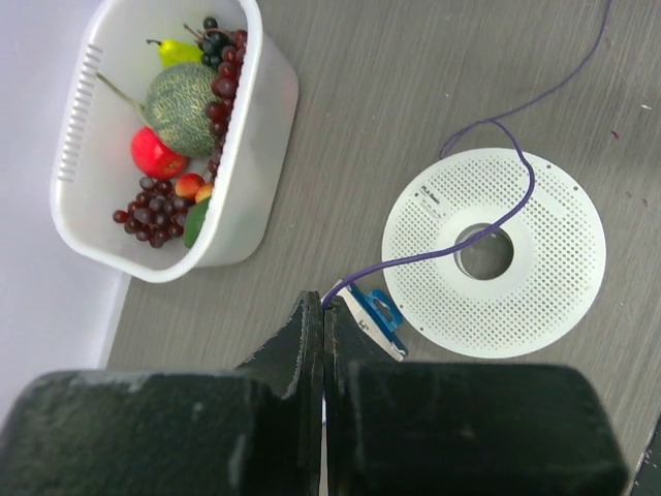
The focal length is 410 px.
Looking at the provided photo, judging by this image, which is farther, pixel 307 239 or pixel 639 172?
pixel 307 239

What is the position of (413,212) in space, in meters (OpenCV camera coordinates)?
(0.083, -0.038, 0.412)

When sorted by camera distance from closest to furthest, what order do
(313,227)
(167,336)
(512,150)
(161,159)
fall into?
(512,150) < (313,227) < (161,159) < (167,336)

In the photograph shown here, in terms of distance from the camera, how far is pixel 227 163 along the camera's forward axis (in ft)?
1.34

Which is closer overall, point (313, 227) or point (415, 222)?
point (415, 222)

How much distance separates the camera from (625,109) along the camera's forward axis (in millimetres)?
398

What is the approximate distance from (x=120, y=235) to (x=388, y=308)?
38.8 centimetres

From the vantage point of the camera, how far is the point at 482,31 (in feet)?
1.51

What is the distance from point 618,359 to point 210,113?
0.49 meters

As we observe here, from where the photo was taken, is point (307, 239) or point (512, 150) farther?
point (307, 239)

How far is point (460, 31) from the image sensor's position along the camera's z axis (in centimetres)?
47.0

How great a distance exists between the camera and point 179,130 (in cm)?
49.8

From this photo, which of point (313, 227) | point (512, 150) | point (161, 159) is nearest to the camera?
point (512, 150)

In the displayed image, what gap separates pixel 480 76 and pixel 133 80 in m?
0.46

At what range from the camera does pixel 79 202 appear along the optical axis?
543 millimetres

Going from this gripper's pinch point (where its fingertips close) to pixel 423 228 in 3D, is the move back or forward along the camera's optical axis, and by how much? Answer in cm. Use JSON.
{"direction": "forward", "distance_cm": 25.7}

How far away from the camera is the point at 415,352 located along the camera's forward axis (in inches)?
18.39

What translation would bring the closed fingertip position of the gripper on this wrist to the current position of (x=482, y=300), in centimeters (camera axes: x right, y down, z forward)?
(14.6, 2.9, 23.1)

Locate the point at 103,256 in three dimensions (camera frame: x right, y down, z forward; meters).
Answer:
(-0.278, 0.008, 0.492)

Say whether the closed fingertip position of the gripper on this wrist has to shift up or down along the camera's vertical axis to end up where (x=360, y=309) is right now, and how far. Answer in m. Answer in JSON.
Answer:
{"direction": "down", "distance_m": 0.049}

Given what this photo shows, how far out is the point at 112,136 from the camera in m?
0.57

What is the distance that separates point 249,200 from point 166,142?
0.14m

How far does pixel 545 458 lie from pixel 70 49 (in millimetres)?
662

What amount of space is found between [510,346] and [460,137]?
9.33 inches

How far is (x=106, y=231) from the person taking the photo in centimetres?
55.7

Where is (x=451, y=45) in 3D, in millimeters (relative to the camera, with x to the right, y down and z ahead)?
(142, -240, 473)

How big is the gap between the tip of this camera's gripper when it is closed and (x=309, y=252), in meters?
0.39
